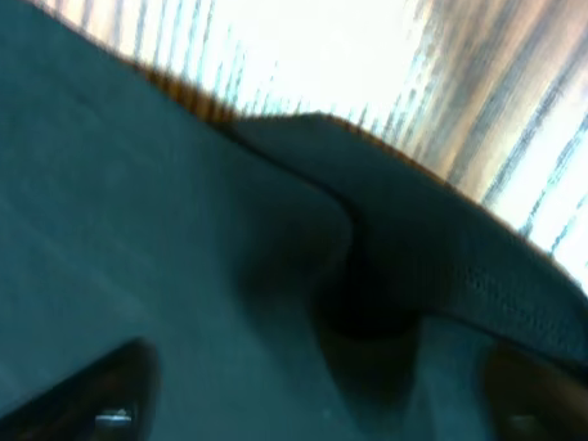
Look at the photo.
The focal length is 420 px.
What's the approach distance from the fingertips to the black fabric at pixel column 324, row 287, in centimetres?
2.6
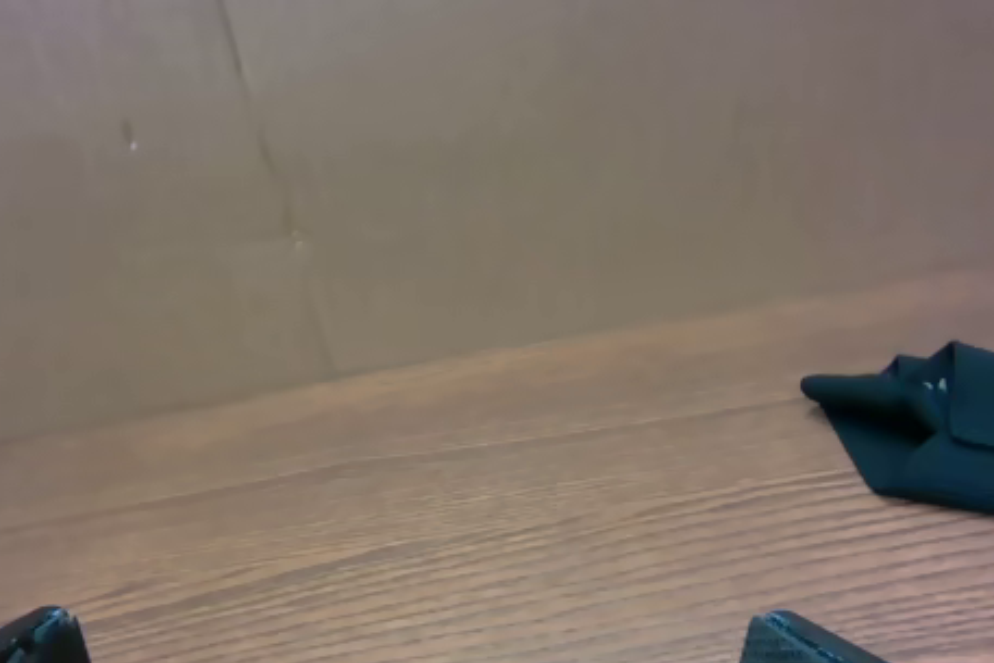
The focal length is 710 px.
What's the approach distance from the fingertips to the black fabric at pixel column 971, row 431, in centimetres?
23.6
